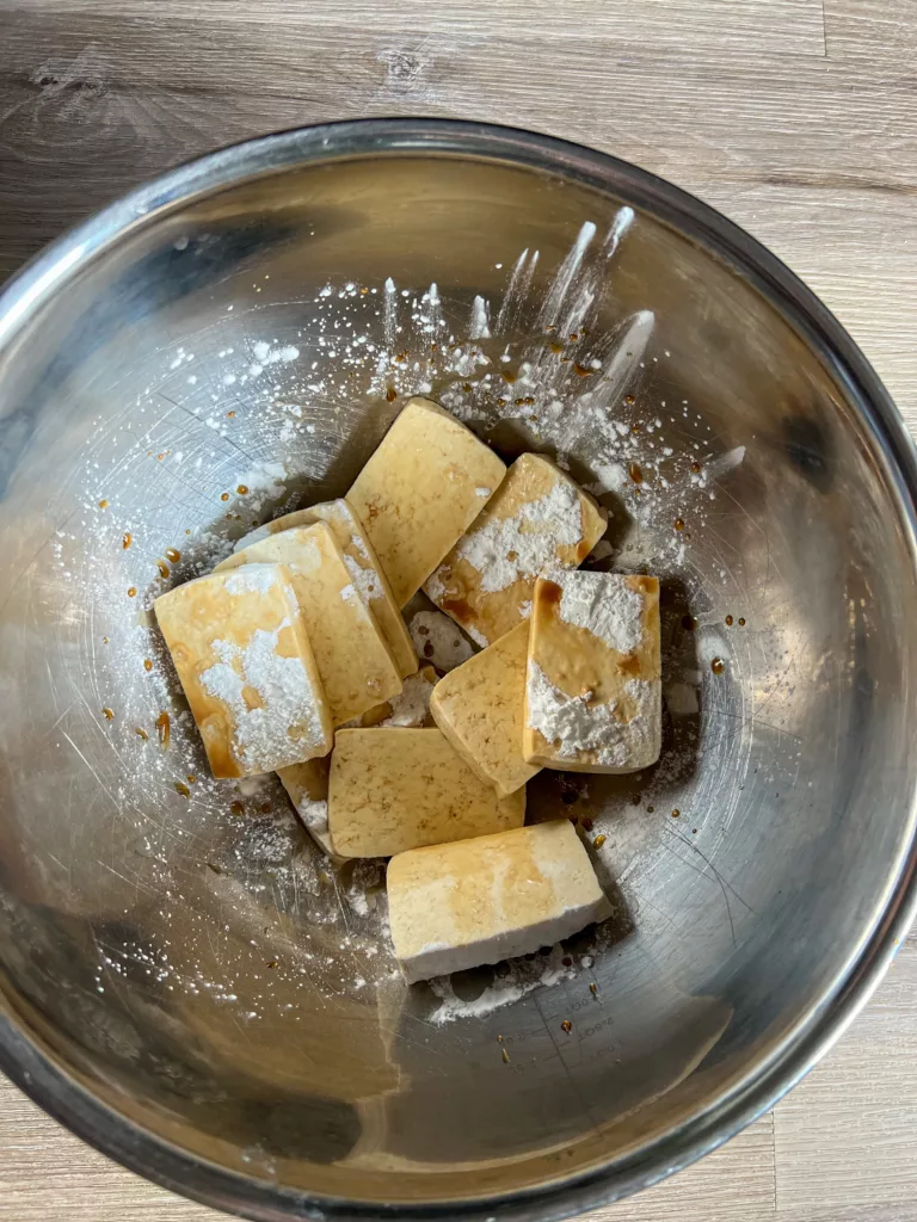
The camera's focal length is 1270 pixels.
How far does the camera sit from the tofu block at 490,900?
It's 37.6 centimetres away.
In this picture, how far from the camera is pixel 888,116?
42.7 centimetres from the camera.
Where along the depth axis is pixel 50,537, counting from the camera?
Looks like 36.8 centimetres.
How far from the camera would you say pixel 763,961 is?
Depth: 36.1 centimetres.
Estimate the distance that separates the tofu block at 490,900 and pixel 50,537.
Just about 16.7 centimetres.
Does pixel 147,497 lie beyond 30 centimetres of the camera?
yes
